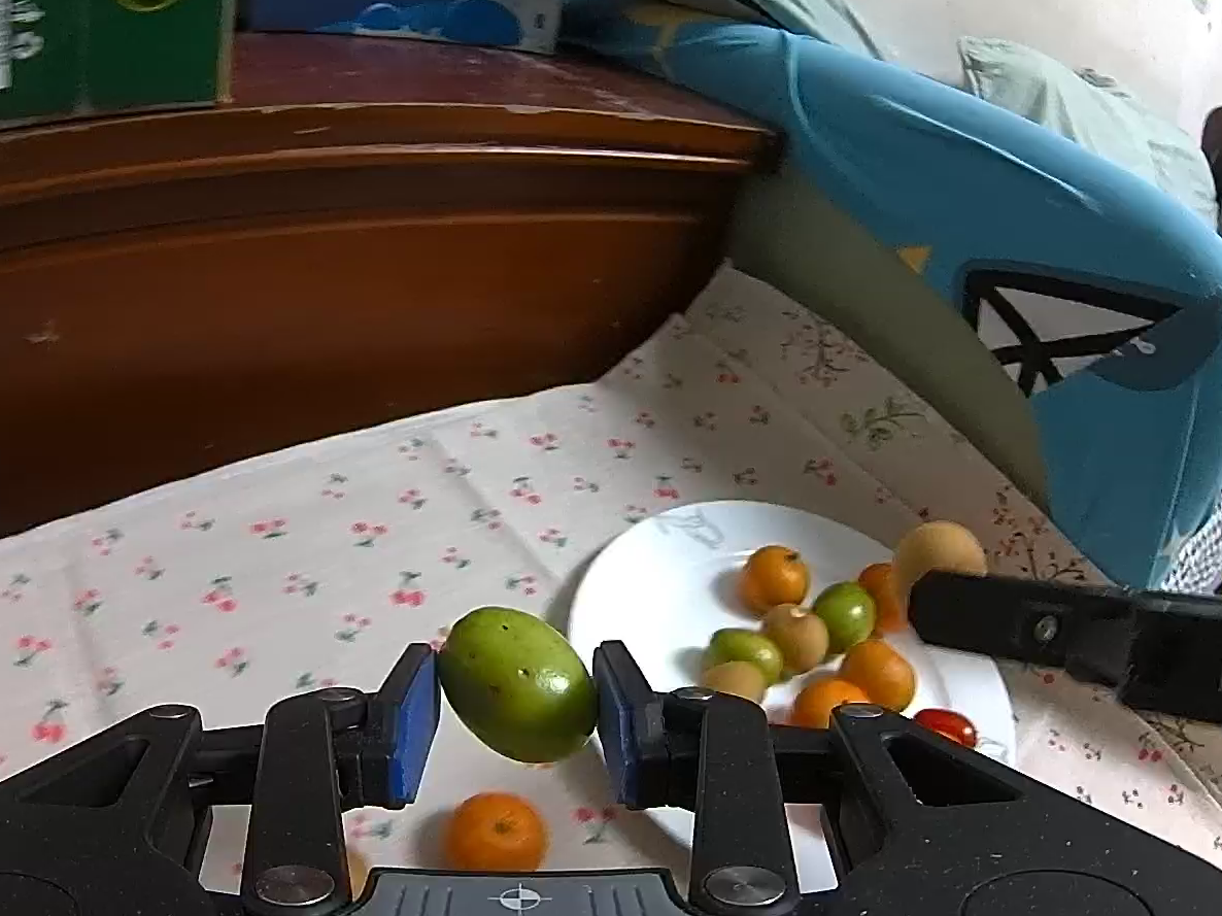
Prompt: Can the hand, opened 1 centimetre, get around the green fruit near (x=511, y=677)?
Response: nope

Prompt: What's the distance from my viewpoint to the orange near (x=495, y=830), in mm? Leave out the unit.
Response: 214

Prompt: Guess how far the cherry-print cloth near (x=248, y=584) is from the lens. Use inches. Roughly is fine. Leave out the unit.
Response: 12

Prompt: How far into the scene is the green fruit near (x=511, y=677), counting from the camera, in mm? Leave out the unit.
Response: 141

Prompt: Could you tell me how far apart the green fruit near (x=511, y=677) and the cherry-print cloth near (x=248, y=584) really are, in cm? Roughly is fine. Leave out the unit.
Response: 19

